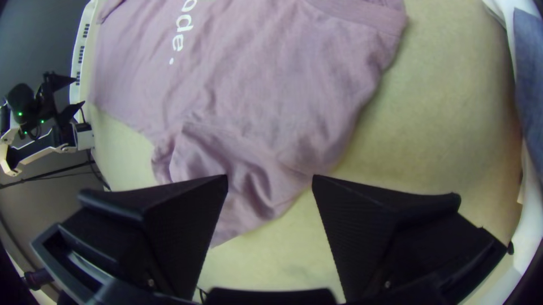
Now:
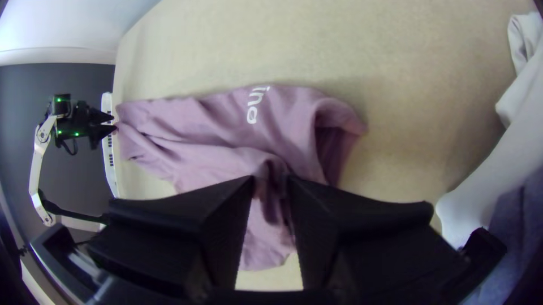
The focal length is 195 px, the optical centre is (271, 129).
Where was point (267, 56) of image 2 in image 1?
out of view
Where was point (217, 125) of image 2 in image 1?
out of view
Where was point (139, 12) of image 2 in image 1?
out of view
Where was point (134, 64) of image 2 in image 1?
out of view
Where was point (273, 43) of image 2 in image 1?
out of view
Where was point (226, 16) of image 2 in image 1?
out of view
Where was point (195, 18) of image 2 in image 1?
out of view
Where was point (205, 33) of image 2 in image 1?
out of view
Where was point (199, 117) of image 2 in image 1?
out of view
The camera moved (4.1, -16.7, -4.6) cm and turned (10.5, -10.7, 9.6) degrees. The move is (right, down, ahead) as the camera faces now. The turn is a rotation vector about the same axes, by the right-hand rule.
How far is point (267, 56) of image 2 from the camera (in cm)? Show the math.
In image 1: out of view, so can't triangulate
Depth ≈ 16.2 cm
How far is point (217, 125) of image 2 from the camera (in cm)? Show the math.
In image 1: out of view, so can't triangulate
Depth ≈ 16.2 cm
